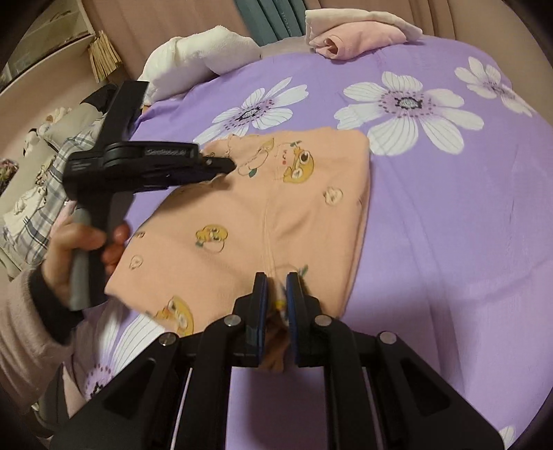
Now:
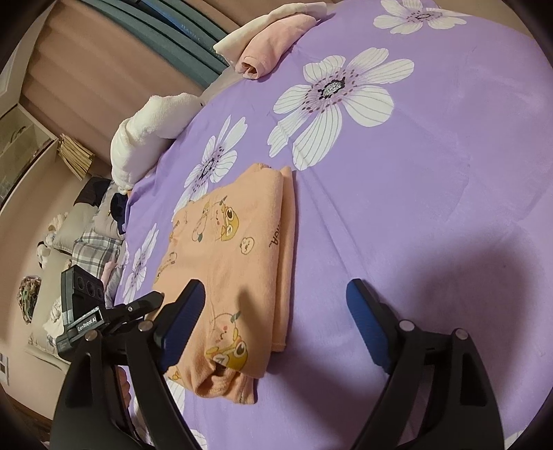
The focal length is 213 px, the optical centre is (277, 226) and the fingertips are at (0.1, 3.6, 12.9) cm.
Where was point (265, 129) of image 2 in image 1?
[332, 104]
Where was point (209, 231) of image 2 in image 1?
[268, 168]
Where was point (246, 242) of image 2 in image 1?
[332, 192]
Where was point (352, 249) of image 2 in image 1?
[423, 238]
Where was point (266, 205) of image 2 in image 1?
[360, 165]
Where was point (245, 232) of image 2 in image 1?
[330, 182]
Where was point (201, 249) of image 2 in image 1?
[253, 184]
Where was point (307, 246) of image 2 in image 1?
[380, 221]
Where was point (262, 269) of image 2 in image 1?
[346, 224]
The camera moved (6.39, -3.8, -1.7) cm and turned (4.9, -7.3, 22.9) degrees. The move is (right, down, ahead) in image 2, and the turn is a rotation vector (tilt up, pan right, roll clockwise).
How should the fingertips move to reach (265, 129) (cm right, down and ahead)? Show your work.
Same point in image 1: (332, 104)
Lens distortion: noticeable, but triangulation still works here
Corrected for the turn = (332, 104) rotated by (-4.9, 7.3, -22.9) degrees = (310, 107)
Parallax in x = 310 - 265 = 45 px
Pixels from centre = 310 - 277 = 33 px
Depth = (focal length · move right - pixels from centre · move ahead) / parallax = (213 · 6.39 - 33 · (-1.7)) / 45 = (1361.07 - (-56.1)) / 45 = 1417.17 / 45 = 31.5 cm
Right of the camera ≈ -1.8 cm
Down from the camera ≈ -15.6 cm
From the fingertips = (right, down, depth) - fingertips = (-1.8, -15.6, 31.5) - (0.1, 3.6, 12.9) = (-1.9, -19.2, 18.6) cm
Would closing now pinch that exact spot? no
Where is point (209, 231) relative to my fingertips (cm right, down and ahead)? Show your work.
Same point in image 1: (268, 168)
Lens distortion: small
Corrected for the turn = (268, 168) rotated by (-4.9, 7.3, -22.9) degrees = (277, 189)
Parallax in x = 277 - 209 = 68 px
Pixels from centre = 277 - 277 = 0 px
Depth = (focal length · move right - pixels from centre · move ahead) / parallax = (213 · 6.39 - 0 · (-1.7)) / 68 = (1361.07 - 0) / 68 = 1361.07 / 68 = 20.0 cm
Right of the camera ≈ -6.6 cm
Down from the camera ≈ 0.5 cm
From the fingertips = (right, down, depth) - fingertips = (-6.6, 0.5, 20.0) - (0.1, 3.6, 12.9) = (-6.7, -3.1, 7.1) cm
Would closing now pinch that exact spot? no
